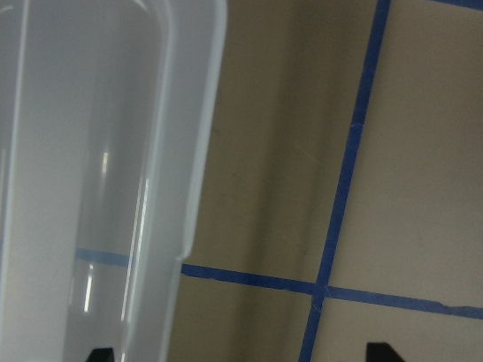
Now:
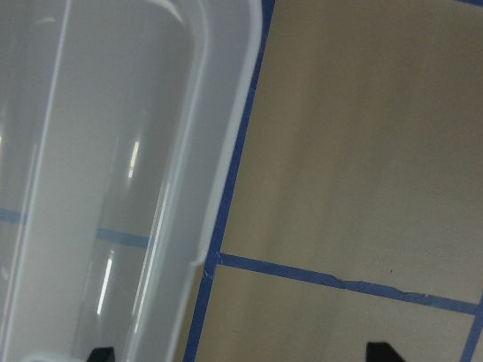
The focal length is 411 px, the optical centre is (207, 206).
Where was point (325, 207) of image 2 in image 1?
[432, 235]
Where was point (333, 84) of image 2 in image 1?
[439, 113]
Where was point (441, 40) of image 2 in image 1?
out of view
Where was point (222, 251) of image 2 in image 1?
[330, 284]
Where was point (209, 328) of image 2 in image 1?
[316, 361]
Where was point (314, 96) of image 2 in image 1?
[420, 126]
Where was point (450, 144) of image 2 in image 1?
out of view
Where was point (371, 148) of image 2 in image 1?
[477, 175]
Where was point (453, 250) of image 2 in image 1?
out of view
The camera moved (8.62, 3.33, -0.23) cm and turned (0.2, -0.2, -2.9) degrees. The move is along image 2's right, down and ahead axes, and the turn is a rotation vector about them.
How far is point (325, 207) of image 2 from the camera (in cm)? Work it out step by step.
In image 1: (432, 235)
Lens distortion: small
Without the rotation = (432, 235) rotated by (-0.2, 0.2, 2.9) degrees = (432, 248)
Shift in x = 432 - 325 = 107 px
Pixels from centre = 432 - 207 = 225 px
Depth = (focal length · move right - pixels from centre · move ahead) / shift = (411 · 8.62 - 225 · (-0.23)) / 107 = (3542.82 - (-51.75)) / 107 = 3594.57 / 107 = 33.6 cm
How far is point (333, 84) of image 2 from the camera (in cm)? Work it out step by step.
In image 1: (439, 113)
Lens distortion: small
Without the rotation = (439, 113) rotated by (-0.2, 0.2, 2.9) degrees = (445, 126)
Shift in x = 445 - 333 = 112 px
Pixels from centre = 445 - 207 = 238 px
Depth = (focal length · move right - pixels from centre · move ahead) / shift = (411 · 8.62 - 238 · (-0.23)) / 112 = (3542.82 - (-54.74)) / 112 = 3597.56 / 112 = 32.1 cm
